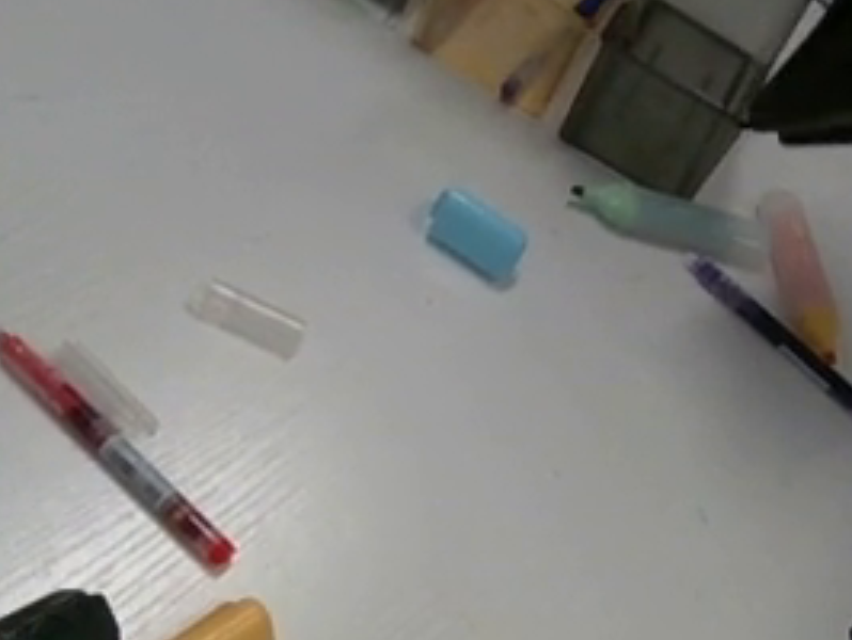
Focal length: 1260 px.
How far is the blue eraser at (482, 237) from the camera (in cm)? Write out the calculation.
True span ≈ 4.2 cm
Opposite edges: (434, 206), (517, 261)
Apparent span = √((517 - 434)² + (261 - 206)²) = 100 px
Distance from the camera = focal length · true span / apparent span = 1260 · 4.2 / 100 = 52.9 cm
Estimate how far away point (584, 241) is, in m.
0.576
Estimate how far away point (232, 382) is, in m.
0.465
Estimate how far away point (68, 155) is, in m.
0.491
